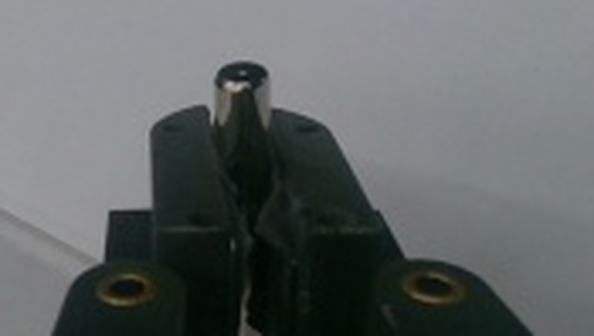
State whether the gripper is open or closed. The gripper is closed around an object.
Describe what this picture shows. A black two-fingered gripper holds a shiny, silver cylindrical piece with a rounded top edge against a plain grey background.
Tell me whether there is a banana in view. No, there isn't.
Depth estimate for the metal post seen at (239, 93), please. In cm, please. 9.3
